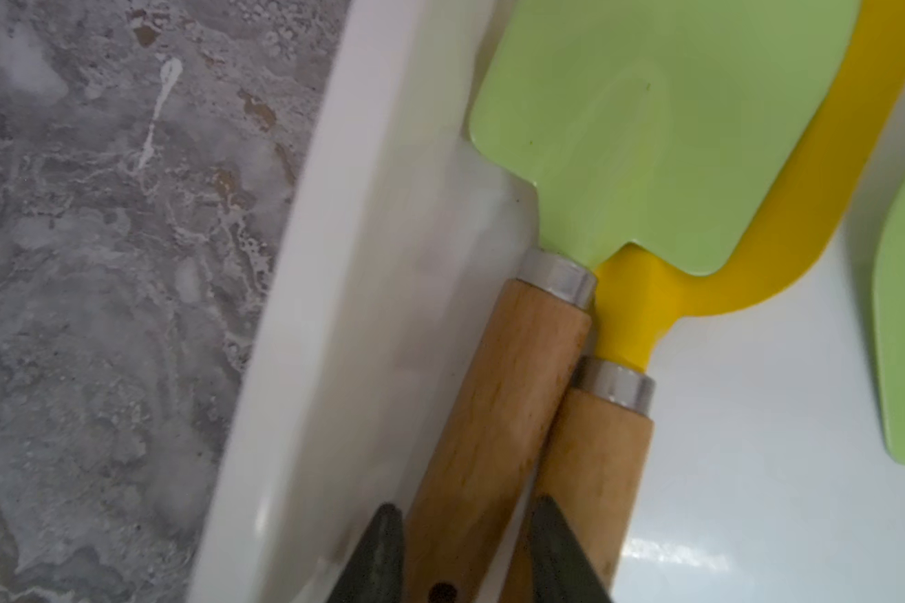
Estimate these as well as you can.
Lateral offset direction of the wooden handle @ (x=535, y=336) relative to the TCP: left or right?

Right.

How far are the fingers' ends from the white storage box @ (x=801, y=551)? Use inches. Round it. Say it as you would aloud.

Four inches.

